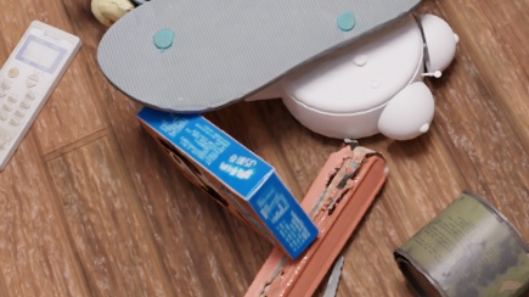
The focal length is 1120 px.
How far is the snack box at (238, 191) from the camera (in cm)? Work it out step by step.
Edges: (145, 108), (315, 238)
Physical size ~ 16.6 cm
Size in pixels = sqrt((315 - 145)**2 + (238 - 108)**2) = 214 px
Distance from the camera = focal length * physical size / size in pixels = 1120 * 16.6 / 214 = 86.9 cm
